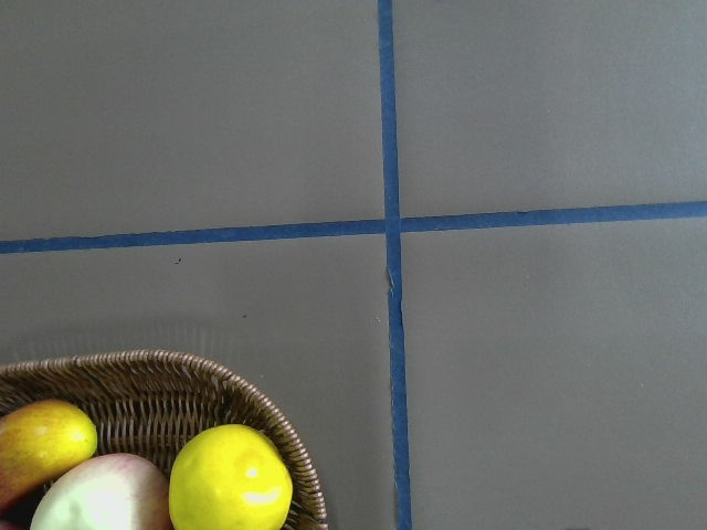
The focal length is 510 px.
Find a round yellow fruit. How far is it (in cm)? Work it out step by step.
Location: (229, 480)
Opposite edges: (170, 477), (289, 477)
Size in the image = 289 - 170 = 119 px
Actual size ≈ 7.0 cm
Distance from the camera = focal length × actual size / size in the image = 510 × 7.0 / 119 = 30.0 cm
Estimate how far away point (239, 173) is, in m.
0.378
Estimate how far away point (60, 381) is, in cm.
35.4
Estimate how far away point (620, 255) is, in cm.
34.1
